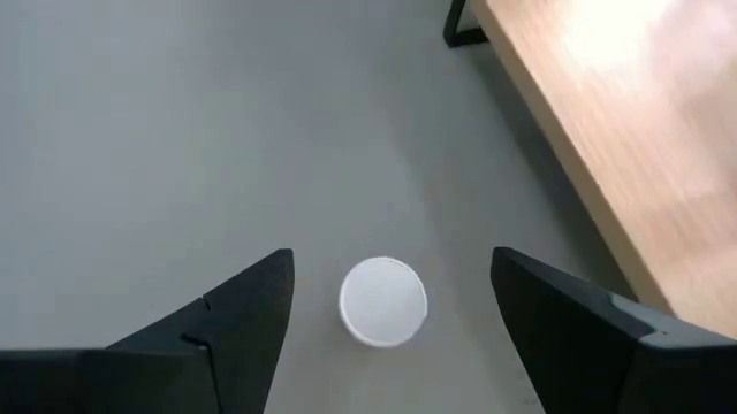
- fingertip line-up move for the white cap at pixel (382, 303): 0.2 in to the left, 0.4 in down
